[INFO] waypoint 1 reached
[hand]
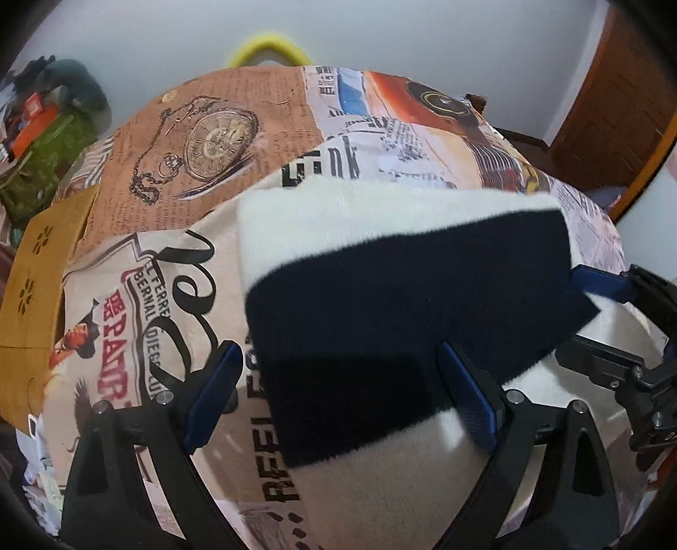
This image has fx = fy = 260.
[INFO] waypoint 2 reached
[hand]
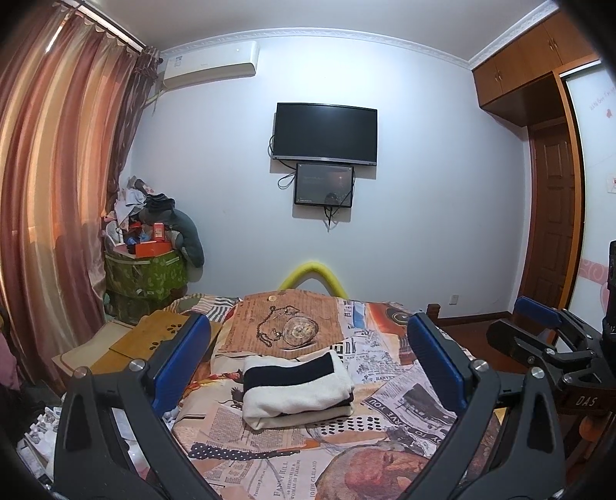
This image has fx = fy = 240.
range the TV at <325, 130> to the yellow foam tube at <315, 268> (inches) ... 38.8
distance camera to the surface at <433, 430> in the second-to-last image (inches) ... 3.5
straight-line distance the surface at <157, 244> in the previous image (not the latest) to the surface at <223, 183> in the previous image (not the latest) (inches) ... 4.6
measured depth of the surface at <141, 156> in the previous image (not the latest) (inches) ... 12.1
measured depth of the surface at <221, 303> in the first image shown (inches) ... 7.6
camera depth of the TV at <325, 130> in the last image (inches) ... 58.8
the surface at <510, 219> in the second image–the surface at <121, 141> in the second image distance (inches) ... 139.7
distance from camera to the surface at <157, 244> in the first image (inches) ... 10.4
